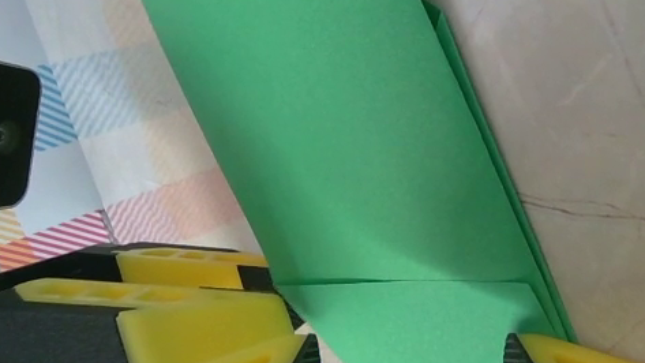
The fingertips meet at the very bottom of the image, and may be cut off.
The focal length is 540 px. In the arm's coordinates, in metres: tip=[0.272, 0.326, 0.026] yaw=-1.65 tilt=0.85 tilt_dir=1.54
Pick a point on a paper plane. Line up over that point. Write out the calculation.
Paper plane: pixel (329, 130)
Where the gripper would land: (472, 318)
Gap right in the picture ≈ -0.039 m
Gap up in the picture ≈ 0.026 m
Picture right, in the arm's axes = (cos(yaw), sin(yaw)) = (cos(-1.65), sin(-1.65)) = (-0.079, -0.997)
Picture up, in the arm's axes = (-sin(yaw), cos(yaw)) = (0.997, -0.079)
Move = gap right × picture right + gap up × picture up = -0.039 × (-0.079, -0.997) + 0.026 × (0.997, -0.079) = (0.029, 0.037) m
Goal = tip + move = (0.272, 0.326) + (0.029, 0.037) = (0.301, 0.363) m
Distance to move = √(0.029² + 0.037²) = 0.047 m
Lined up before moving (within 0.02 m)? 0.047 ≥ 0.02, so no
